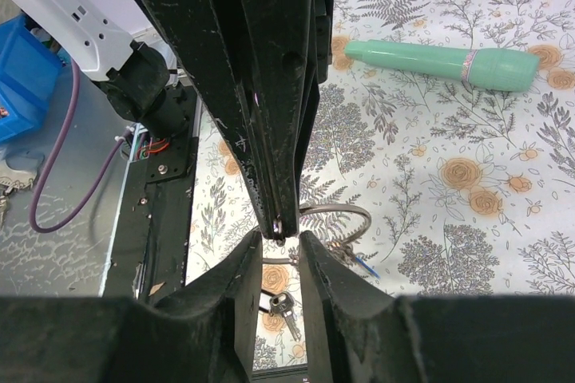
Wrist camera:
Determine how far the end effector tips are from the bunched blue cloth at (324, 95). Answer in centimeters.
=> I can't answer that: there isn't a bunched blue cloth in the photo.
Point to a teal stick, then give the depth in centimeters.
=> (452, 63), 40.4 cm
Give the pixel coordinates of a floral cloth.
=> (459, 239)
